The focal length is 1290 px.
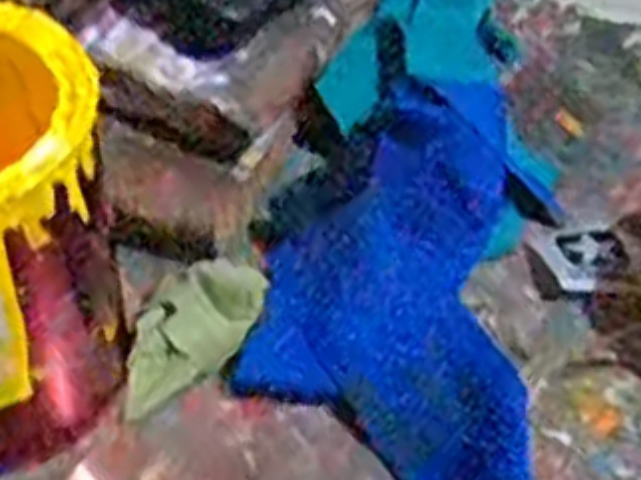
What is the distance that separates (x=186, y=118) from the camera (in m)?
0.537

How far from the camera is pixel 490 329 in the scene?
520 millimetres

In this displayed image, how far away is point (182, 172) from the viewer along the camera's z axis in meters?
0.535

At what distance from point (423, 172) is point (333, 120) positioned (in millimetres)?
45

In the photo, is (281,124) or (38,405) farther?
(281,124)

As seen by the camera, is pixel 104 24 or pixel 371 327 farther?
pixel 104 24

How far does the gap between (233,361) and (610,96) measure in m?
0.234

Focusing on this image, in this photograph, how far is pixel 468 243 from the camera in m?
0.540

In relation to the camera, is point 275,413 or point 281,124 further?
point 281,124

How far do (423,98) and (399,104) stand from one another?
1.1cm

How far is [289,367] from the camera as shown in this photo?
1.637 ft

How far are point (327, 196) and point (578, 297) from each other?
0.112 meters

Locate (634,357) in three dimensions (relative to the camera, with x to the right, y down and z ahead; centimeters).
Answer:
(12.2, 4.6, 50.4)

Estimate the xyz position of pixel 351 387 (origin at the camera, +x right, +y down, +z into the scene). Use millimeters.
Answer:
(12, 56, 492)

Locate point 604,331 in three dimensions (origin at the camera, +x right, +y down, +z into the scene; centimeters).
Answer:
(11.2, 3.6, 51.2)

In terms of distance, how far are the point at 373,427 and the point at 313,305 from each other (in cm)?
5.8

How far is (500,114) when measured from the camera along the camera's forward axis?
58.3cm

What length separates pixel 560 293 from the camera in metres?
0.525

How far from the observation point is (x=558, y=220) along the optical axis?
0.548 meters

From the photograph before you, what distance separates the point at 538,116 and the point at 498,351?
0.140m

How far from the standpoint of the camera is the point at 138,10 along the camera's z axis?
1.879 ft
